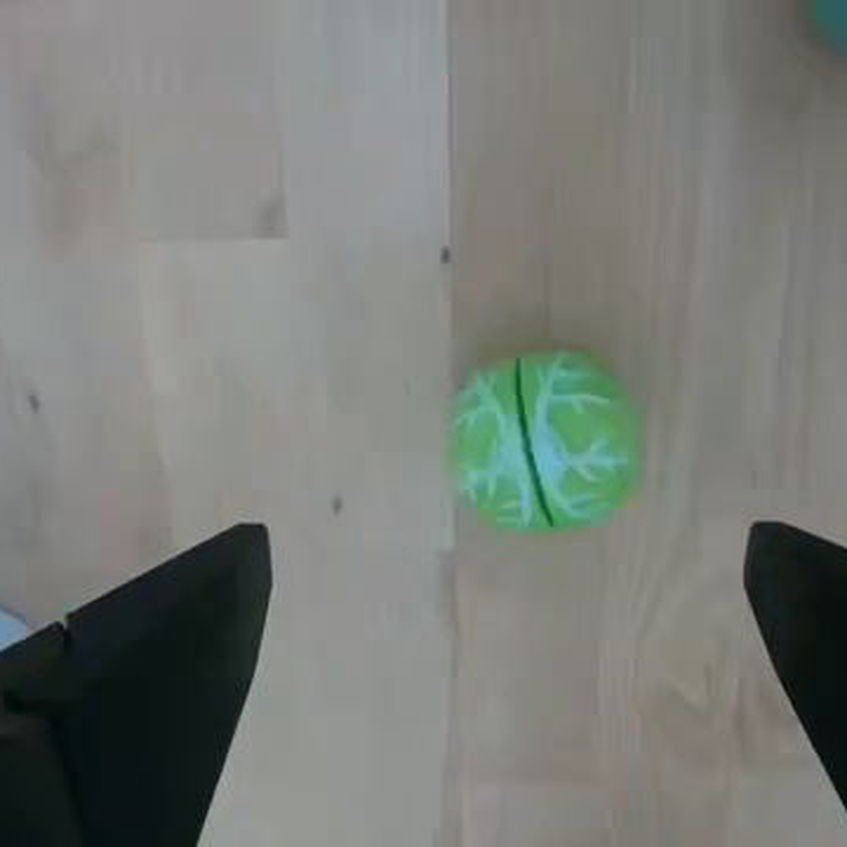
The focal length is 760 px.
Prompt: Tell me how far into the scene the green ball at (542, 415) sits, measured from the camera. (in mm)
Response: 189 millimetres

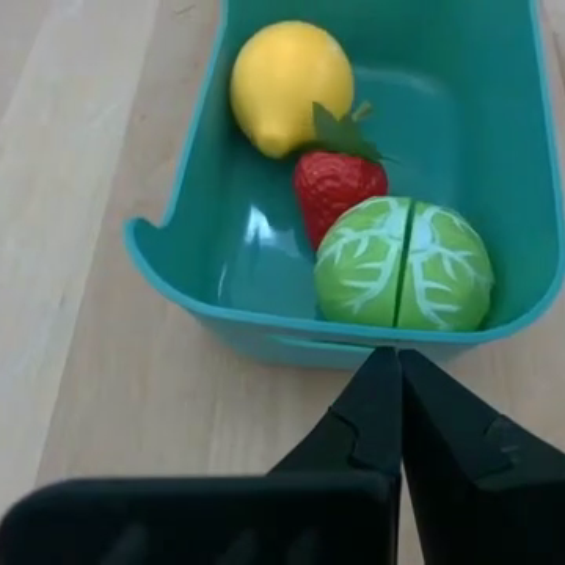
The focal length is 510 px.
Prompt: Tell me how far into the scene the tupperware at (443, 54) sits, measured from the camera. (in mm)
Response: 203 millimetres

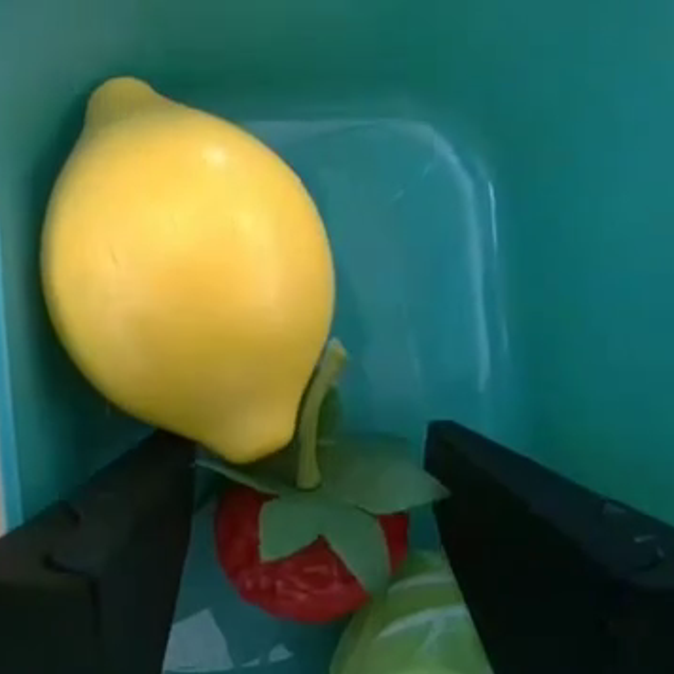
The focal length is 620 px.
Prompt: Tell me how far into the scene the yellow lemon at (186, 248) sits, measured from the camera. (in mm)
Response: 78 millimetres

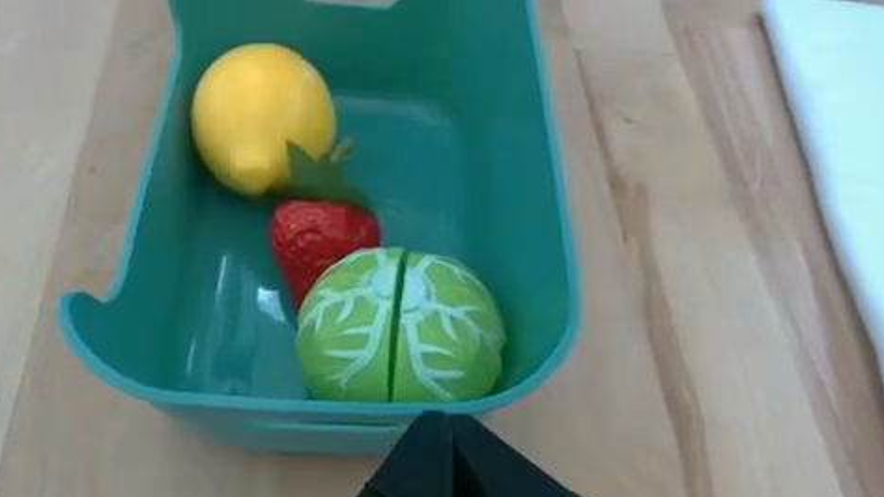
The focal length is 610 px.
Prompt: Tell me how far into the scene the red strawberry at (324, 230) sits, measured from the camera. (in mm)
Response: 160 millimetres

